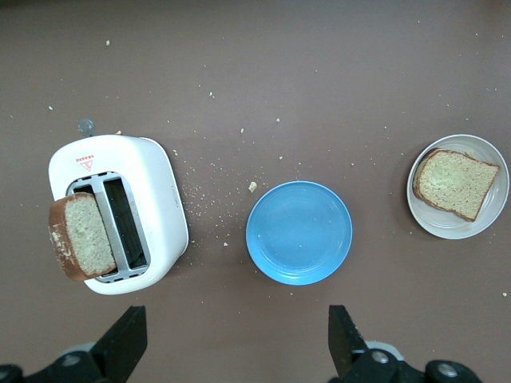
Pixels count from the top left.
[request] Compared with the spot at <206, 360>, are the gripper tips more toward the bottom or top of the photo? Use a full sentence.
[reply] The gripper tips are closer to the top edge than the spot at <206, 360>.
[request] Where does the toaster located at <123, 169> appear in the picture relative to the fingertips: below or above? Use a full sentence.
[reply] The toaster located at <123, 169> appears above the fingertips in the picture.
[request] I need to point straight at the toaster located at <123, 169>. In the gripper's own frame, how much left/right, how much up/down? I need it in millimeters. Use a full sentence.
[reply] Move the gripper 169 millimeters to the left and 74 millimeters up.
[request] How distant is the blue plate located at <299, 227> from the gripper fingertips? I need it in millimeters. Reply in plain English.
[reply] Distance from the fingertips to the blue plate located at <299, 227>: 432 millimeters.
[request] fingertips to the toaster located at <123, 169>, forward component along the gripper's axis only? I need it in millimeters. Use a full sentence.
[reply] In the pointing direction, the distance still to close between the jaws and the toaster located at <123, 169> is 253 millimeters.
